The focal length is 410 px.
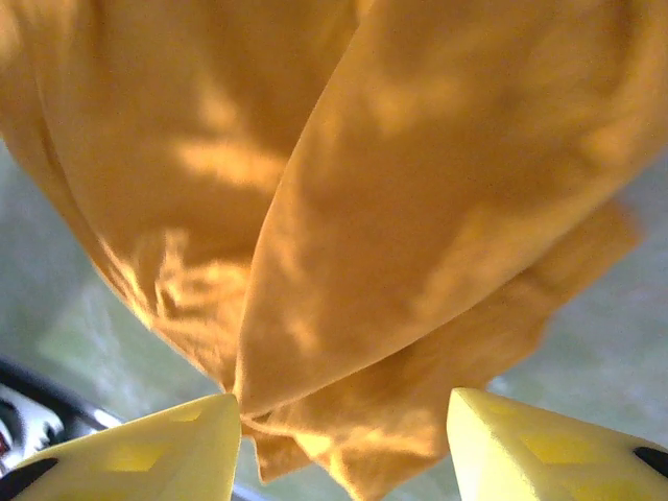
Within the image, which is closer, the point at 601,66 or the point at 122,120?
the point at 601,66

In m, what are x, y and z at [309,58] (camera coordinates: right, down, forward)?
(-0.013, -0.088, 0.186)

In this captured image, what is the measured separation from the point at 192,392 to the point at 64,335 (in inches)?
3.80

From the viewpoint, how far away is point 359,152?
0.160m

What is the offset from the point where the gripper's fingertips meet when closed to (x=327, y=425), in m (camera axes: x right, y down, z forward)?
(-0.006, 0.046, 0.098)

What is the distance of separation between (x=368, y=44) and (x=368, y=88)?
0.050ft

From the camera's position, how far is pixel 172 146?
0.713 ft

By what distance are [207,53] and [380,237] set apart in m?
0.128

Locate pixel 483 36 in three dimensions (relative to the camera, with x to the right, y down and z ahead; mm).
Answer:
(54, -79, 148)

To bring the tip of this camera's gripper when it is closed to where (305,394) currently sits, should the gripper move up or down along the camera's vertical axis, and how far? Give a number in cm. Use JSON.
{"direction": "down", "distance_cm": 2.7}

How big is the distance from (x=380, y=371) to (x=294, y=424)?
1.90 inches

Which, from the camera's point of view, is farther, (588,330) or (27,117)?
(27,117)

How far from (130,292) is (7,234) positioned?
9.7 centimetres

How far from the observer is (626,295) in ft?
0.619

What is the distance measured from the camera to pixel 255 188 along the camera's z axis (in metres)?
0.209

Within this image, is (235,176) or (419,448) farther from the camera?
(235,176)

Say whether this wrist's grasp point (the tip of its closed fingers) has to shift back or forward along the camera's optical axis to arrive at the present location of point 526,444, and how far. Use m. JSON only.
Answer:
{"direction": "back", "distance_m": 0.024}

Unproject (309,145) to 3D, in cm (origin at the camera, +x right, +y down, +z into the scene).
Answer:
(-1.1, -4.2, 16.1)

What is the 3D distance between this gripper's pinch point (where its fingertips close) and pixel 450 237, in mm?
92

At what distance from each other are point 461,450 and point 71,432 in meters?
0.305

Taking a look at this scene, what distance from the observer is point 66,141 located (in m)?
0.224

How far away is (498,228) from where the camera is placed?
0.516ft

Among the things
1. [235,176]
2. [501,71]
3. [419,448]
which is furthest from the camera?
[235,176]

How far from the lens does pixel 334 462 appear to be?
205mm

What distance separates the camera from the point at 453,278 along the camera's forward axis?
0.164 metres

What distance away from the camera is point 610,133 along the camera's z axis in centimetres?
15.6

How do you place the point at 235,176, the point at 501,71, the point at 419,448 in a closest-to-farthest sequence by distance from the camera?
the point at 501,71
the point at 419,448
the point at 235,176
